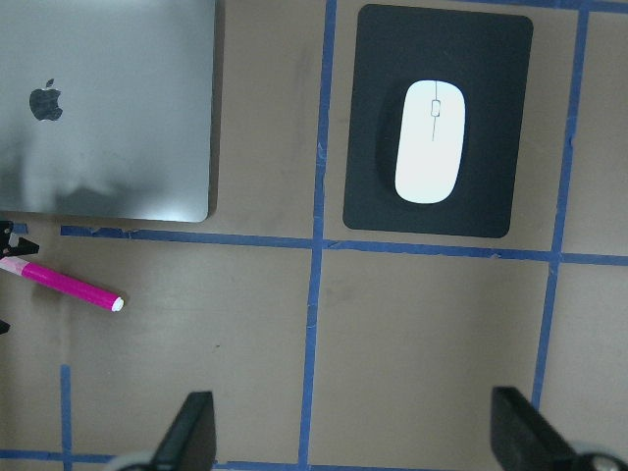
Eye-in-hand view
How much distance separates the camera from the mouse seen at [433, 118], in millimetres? 413 millimetres.
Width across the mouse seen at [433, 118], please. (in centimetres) 5.7 centimetres.
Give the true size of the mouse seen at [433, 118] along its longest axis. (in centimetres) 11.2 centimetres.
